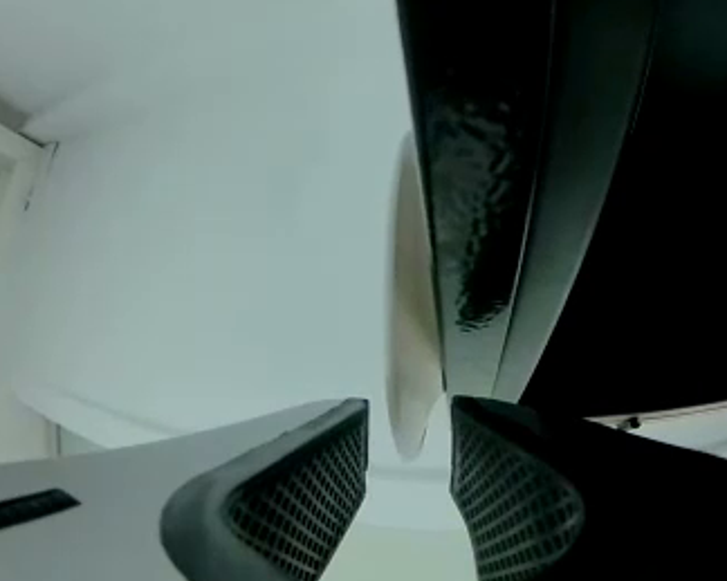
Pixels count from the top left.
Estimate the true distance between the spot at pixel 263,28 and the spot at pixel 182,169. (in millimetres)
Approx. 416 millimetres
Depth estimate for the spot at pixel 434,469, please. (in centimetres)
Approx. 57.0 centimetres
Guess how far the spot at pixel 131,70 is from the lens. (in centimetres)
Approx. 80.2 centimetres
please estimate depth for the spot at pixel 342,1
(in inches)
Approx. 22.9 inches
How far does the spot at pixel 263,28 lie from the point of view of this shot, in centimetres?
Approx. 66.5 centimetres
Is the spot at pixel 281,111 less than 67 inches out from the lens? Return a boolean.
True
